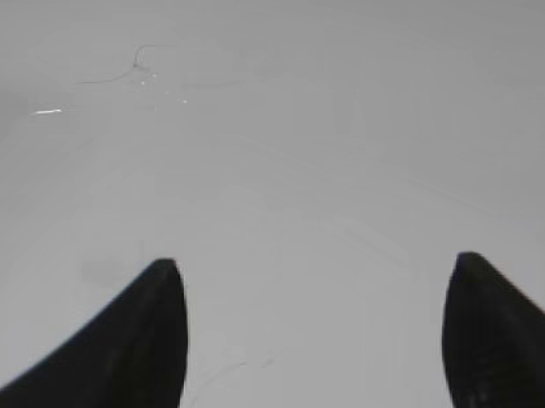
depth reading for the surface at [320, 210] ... 0.379 metres
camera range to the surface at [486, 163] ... 0.399 metres
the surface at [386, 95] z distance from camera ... 0.433 metres
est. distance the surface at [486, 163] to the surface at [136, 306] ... 0.339 metres
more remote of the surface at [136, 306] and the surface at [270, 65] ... the surface at [270, 65]
